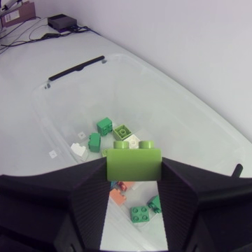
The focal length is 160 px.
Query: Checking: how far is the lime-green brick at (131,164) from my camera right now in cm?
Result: 9.1
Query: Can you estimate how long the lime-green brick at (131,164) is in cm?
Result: 3.2
